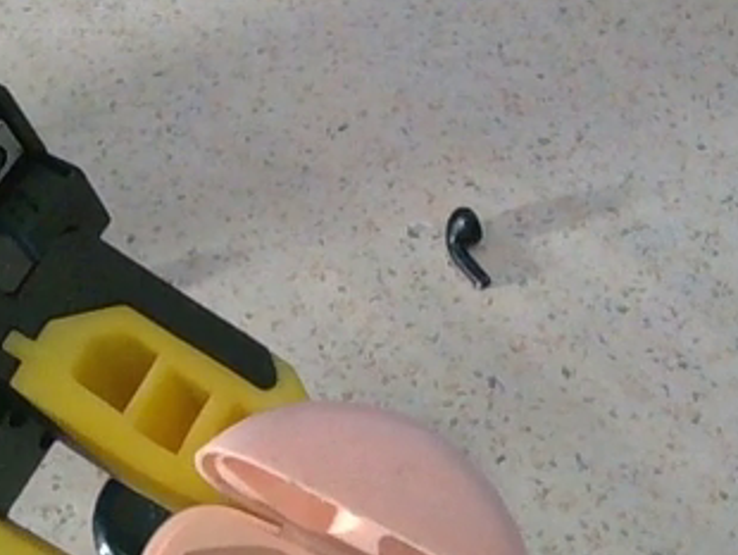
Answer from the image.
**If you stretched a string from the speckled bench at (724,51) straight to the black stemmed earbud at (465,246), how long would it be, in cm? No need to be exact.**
16 cm

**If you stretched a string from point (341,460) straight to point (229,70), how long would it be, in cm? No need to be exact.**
35 cm

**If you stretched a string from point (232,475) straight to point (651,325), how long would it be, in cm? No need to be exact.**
26 cm

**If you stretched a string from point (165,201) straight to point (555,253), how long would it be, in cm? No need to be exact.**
16 cm

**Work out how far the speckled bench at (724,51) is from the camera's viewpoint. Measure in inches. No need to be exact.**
17 in

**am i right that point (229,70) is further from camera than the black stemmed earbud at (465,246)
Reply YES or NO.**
YES

